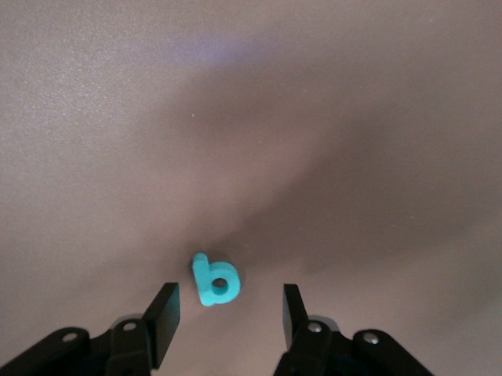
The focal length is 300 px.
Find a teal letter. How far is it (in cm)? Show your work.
Location: (206, 273)
Edge pixels: (196, 282), (236, 272)
Apparent size = √((236 − 196)² + (282 − 272)²) = 41 px
Physical size ≈ 2.4 cm
Distance = focal length × physical size / apparent size = 300 × 2.4 / 41 = 17.6 cm
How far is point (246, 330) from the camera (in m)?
0.197
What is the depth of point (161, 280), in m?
0.179
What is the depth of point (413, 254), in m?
0.197
